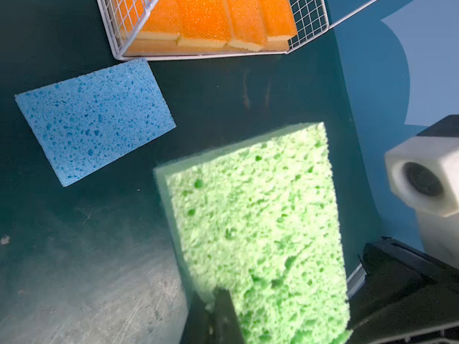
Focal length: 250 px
<question>What do the fingertips have to move, sideways, up/down and forward/back, to reach the blue sponge, in meters?</question>
<answer>Move 0.100m left, 0.012m up and 0.146m forward.</answer>
